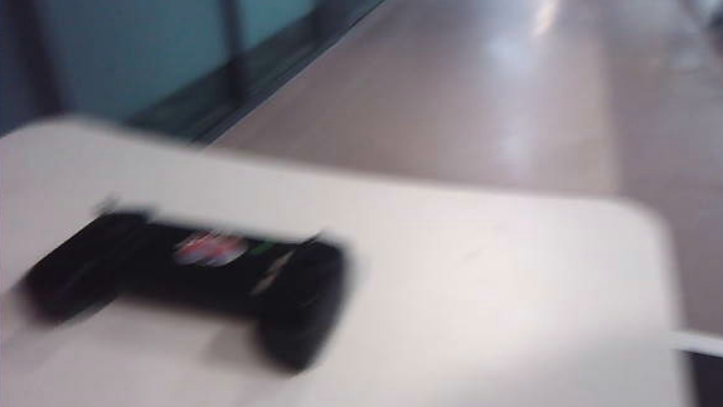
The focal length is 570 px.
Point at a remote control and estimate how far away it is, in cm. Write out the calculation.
Location: (195, 277)
Opposite edges: (50, 252), (339, 311)
Size in the image = sqrt((339 - 50)^2 + (311 - 252)^2) = 295 px
Physical size: about 21.4 cm
Depth = focal length * physical size / size in the image = 570 * 21.4 / 295 = 41.3 cm
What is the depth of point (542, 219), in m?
0.55
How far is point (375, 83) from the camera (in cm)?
296.4
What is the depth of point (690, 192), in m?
2.07
